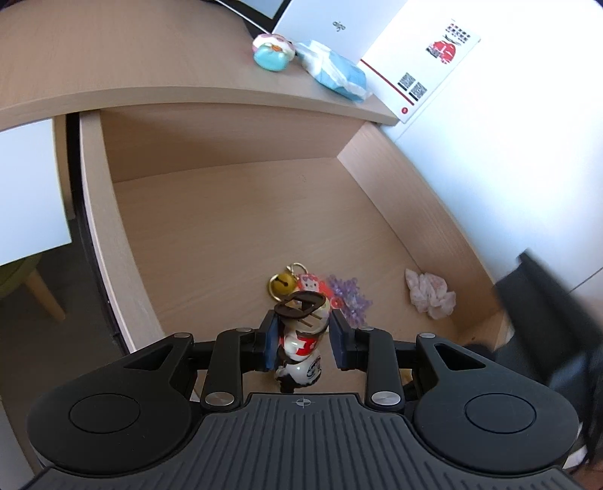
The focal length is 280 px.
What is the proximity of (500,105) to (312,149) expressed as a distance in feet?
1.021

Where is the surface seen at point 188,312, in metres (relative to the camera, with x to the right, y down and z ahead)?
(-0.101, 0.052, 0.232)

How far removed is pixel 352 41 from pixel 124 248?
0.447 m

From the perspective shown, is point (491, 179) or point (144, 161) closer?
point (144, 161)

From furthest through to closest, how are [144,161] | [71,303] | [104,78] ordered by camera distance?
[71,303]
[144,161]
[104,78]

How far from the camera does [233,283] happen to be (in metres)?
0.270

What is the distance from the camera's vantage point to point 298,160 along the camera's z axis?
0.426 m

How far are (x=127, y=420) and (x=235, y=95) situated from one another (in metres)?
0.252

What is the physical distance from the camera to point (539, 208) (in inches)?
12.38

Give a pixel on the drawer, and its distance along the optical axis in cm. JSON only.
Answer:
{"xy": [234, 211], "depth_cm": 31.3}

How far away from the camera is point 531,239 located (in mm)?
344

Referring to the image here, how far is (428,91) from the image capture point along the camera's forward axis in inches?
14.81

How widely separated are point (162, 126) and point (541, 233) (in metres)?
0.521

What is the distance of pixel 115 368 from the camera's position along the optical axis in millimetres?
64

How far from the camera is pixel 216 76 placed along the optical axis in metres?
0.211

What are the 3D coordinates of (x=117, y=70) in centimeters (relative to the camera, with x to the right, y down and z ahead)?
(-15.0, -14.9, 15.6)

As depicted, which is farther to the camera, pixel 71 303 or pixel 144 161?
pixel 71 303

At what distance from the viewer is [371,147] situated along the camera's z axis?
17.57 inches
